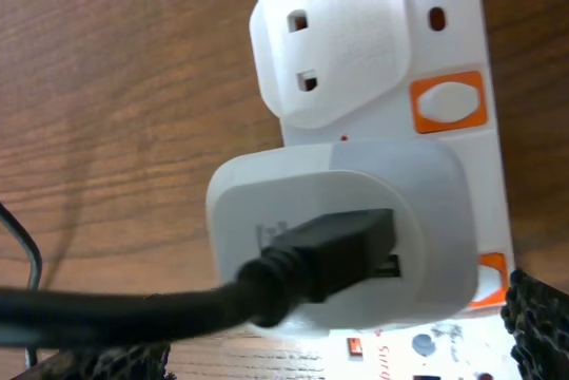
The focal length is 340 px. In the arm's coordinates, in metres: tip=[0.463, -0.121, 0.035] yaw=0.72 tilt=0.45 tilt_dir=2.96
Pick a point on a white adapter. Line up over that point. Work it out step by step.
White adapter: pixel (280, 186)
Going straight down, the gripper lands at: (324, 314)
Offset right in the picture ~ -0.005 m
Offset up in the picture ~ 0.037 m
Picture right, in the arm's axes = (cos(yaw), sin(yaw)) = (cos(0.72), sin(0.72)) = (0.752, 0.659)
Picture up, in the arm's axes = (-sin(yaw), cos(yaw)) = (-0.659, 0.752)
Move = offset right * picture right + offset up * picture up = -0.005 * (0.752, 0.659) + 0.037 * (-0.659, 0.752) = (-0.028, 0.025) m
Goal = tip + move = (0.463, -0.121) + (-0.028, 0.025) = (0.435, -0.096) m
Length of the move = sqrt((-0.028)**2 + 0.025**2) = 0.038 m
Lined up before moving (within 0.02 m)? 0.038 >= 0.02, so no
